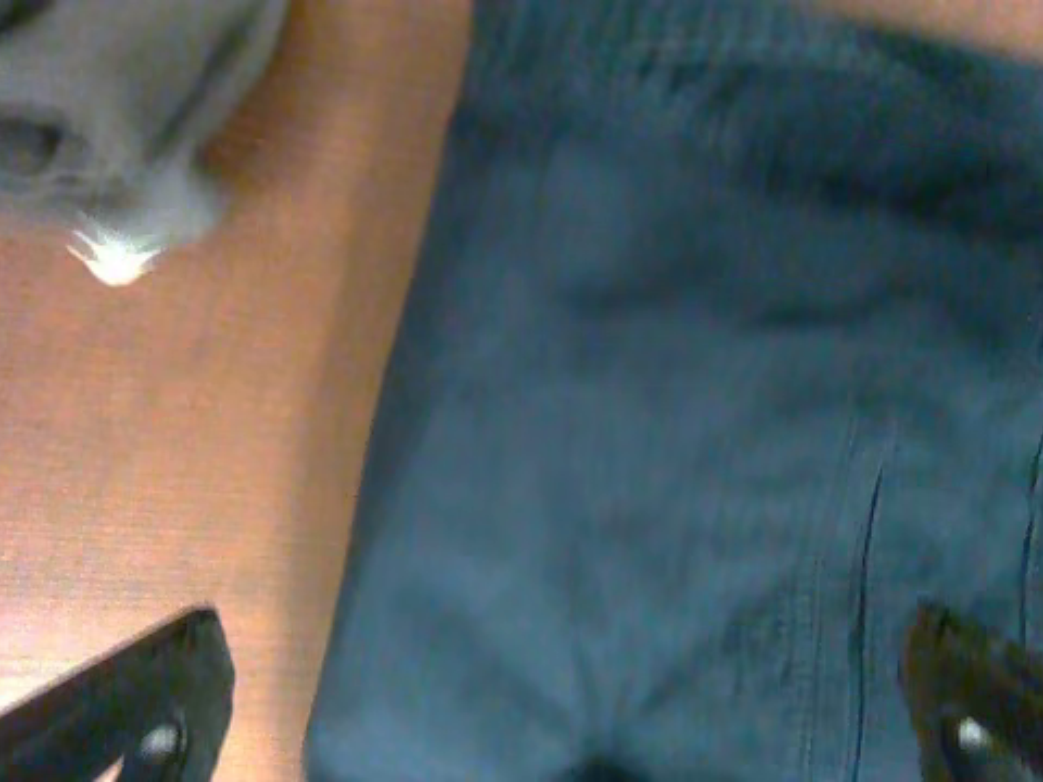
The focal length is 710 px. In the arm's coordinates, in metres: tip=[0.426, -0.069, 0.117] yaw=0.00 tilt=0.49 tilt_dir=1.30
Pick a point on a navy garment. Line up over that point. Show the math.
Navy garment: pixel (798, 311)
Spot straight below the gripper: (516, 518)
Gap right in the picture ≈ 0.083 m
Gap up in the picture ≈ 0.059 m
Picture right, in the arm's axes = (cos(yaw), sin(yaw)) = (cos(0.00), sin(0.00)) = (1.000, 0.000)
Picture up, in the arm's axes = (-sin(yaw), cos(yaw)) = (0.000, 1.000)
Move = gap right * picture right + gap up * picture up = 0.083 * (1.000, 0.000) + 0.059 * (0.000, 1.000) = (0.083, 0.059) m
New position = tip + move = (0.426, -0.069) + (0.083, 0.059) = (0.509, -0.010) m
Distance to move = sqrt(0.083^2 + 0.059^2) = 0.102 m
Lined up already (within 0.02 m)? 0.102 >= 0.02, so no
